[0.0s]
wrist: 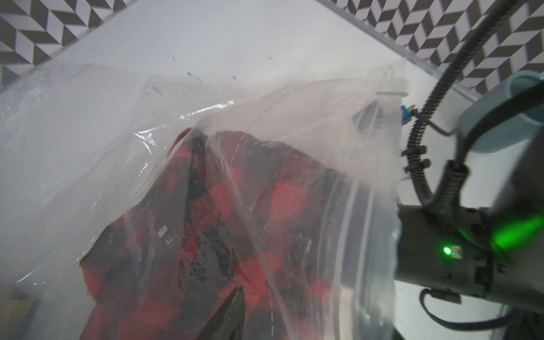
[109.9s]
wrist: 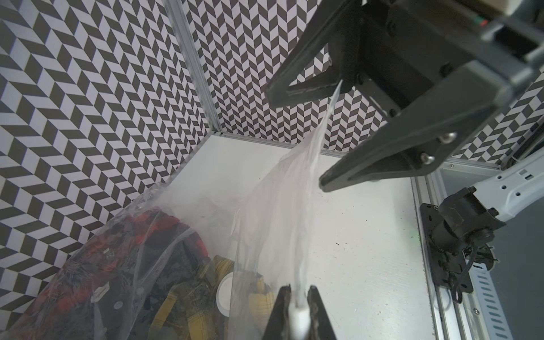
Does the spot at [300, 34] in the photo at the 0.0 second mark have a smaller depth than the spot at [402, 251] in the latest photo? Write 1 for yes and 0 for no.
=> 1
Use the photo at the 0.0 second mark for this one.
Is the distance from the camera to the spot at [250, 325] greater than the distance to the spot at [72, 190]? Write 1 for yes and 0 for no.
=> 0
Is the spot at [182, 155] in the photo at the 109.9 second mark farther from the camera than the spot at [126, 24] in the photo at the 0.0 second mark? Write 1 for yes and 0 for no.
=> 1
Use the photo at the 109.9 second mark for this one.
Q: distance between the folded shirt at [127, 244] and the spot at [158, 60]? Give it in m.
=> 0.432 meters
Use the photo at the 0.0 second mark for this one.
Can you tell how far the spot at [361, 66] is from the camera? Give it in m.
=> 0.333 meters
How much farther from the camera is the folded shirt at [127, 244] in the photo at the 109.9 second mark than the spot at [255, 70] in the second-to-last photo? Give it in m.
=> 0.094 meters
